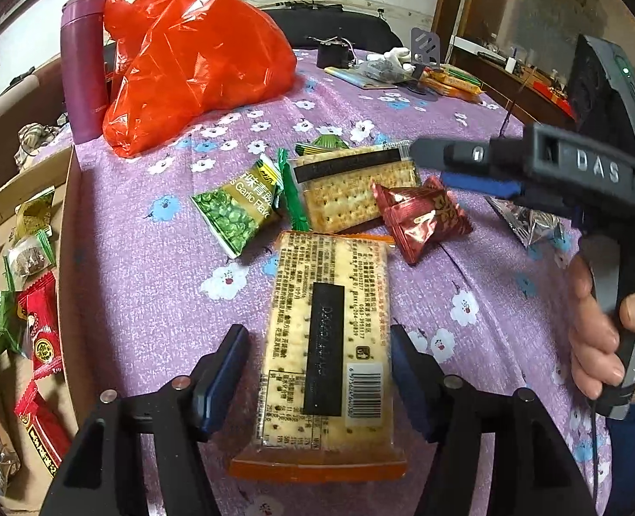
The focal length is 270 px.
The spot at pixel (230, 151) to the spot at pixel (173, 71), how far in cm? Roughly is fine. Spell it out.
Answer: eleven centimetres
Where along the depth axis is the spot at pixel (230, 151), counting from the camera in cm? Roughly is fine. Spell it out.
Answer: twenty-one centimetres
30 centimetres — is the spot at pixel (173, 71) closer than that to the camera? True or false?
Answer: true
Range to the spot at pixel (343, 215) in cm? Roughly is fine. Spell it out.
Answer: fifteen centimetres
